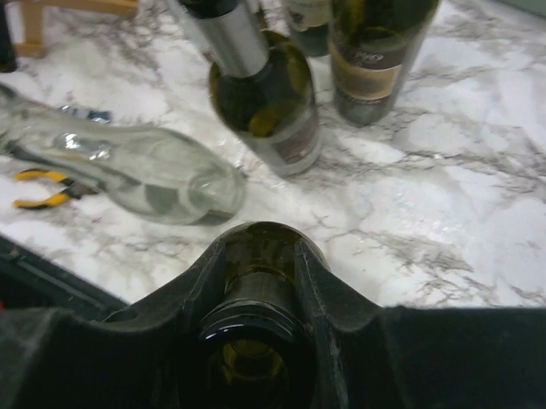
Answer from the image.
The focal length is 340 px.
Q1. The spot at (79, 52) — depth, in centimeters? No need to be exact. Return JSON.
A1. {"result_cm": 48}

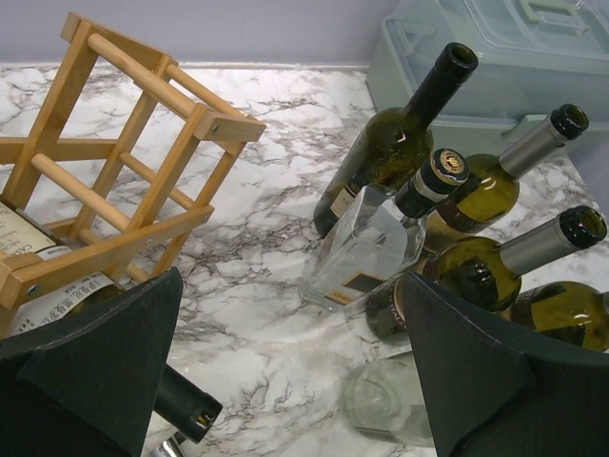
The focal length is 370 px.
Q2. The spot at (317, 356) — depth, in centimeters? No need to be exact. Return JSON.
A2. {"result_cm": 45}

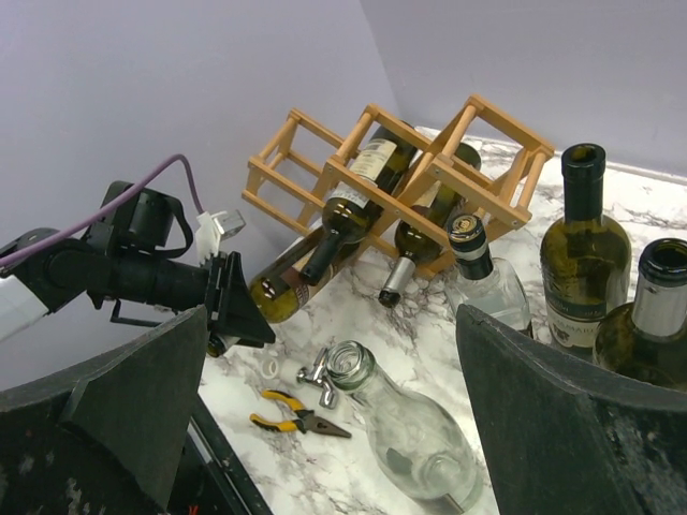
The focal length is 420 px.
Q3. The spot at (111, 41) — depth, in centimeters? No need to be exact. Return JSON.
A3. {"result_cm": 58}

